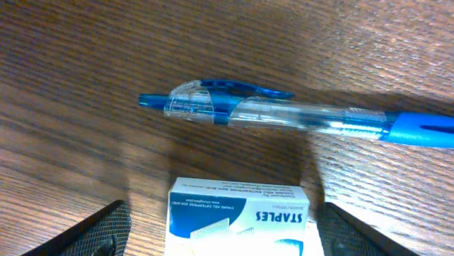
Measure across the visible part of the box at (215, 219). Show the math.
Actual size ≈ 5.1 cm
Edges: (167, 216), (304, 226)
Apparent size = √((304 − 167)² + (226 − 216)²) = 137 px
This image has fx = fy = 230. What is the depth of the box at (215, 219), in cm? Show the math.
Distance = focal length × actual size ÷ apparent size = 230 × 5.1 ÷ 137 = 8.6 cm
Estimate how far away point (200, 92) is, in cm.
8.3
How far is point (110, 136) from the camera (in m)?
0.10
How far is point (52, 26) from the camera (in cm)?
8.7
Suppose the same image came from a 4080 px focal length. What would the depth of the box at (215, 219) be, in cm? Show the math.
Distance = focal length × actual size ÷ apparent size = 4080 × 5.1 ÷ 137 = 151.9 cm
